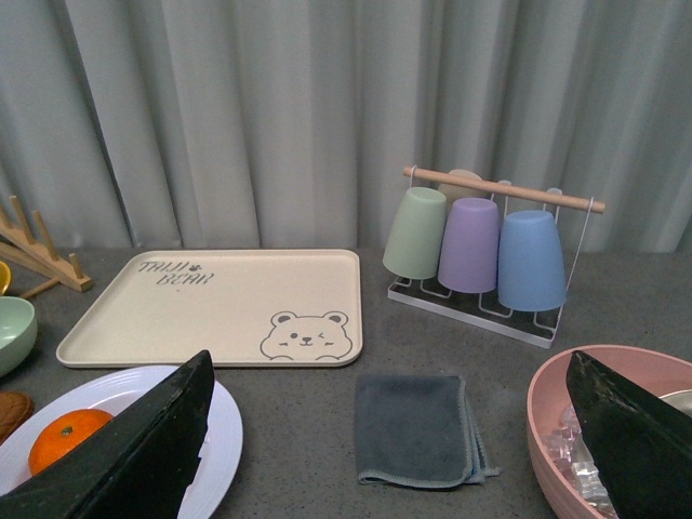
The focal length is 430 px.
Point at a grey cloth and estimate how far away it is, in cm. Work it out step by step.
Position in the image: (418, 440)
Edges: (355, 431), (478, 431)
Apparent span = 478 - 355 = 123 px
True span ≈ 12.3 cm
Distance from the camera = focal length · true span / apparent span = 430 · 12.3 / 123 = 43.0 cm
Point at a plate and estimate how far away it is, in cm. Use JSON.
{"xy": [109, 394], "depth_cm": 44.4}
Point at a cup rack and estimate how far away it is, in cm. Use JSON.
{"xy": [481, 310], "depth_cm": 59.6}
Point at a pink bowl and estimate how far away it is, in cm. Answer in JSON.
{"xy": [662, 373], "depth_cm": 39.1}
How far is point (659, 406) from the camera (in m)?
0.08
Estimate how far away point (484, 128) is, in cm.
68.5
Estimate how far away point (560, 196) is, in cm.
52.0
